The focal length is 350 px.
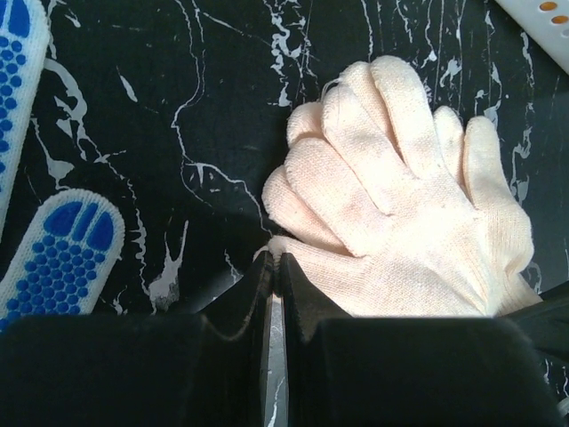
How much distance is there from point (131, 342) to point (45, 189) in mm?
118

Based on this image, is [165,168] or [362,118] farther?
[362,118]

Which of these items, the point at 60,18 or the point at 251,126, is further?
the point at 251,126

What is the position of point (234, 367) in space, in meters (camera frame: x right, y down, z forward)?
(-0.006, 0.022, 0.051)

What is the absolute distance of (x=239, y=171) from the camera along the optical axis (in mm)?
156

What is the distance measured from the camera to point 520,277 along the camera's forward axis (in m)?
0.21

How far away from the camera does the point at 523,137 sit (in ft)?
0.81

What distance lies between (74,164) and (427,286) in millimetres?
170

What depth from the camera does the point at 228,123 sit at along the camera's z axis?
15.2cm

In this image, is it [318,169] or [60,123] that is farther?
[318,169]

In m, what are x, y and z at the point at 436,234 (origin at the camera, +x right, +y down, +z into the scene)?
(0.085, 0.010, 0.186)

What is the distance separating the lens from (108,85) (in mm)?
131

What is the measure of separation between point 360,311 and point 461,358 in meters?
0.14

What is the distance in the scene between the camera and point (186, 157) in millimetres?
146

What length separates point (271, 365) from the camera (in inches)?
6.78

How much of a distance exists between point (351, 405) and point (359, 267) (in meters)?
0.14

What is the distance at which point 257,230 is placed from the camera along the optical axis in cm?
16.3
